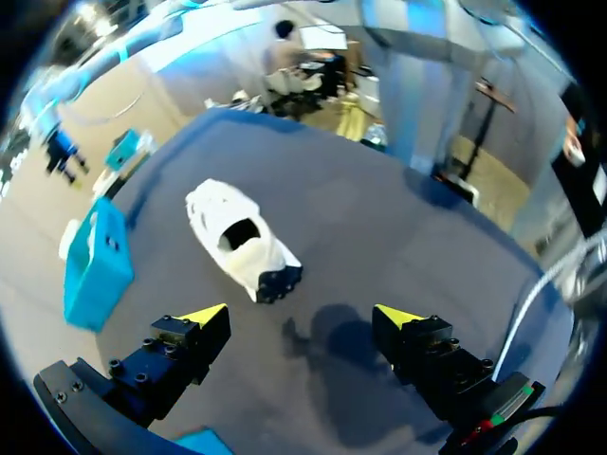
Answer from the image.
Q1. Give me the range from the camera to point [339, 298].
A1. Roughly 27.8 centimetres.

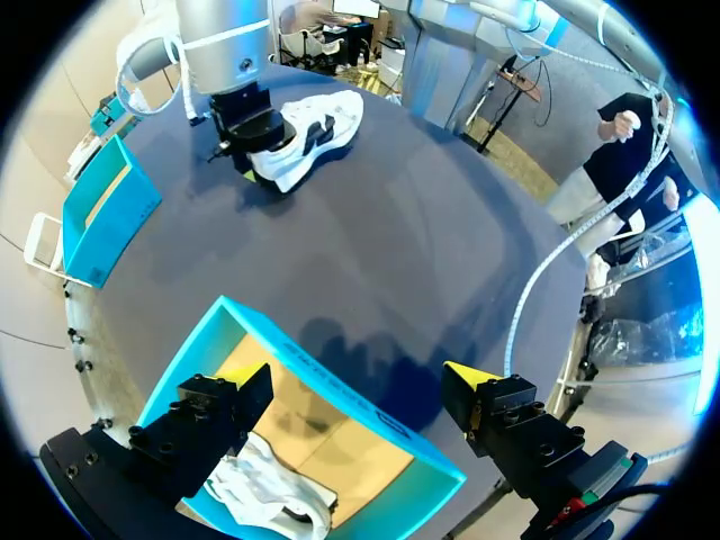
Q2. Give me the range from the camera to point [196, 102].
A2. Roughly 54.3 centimetres.

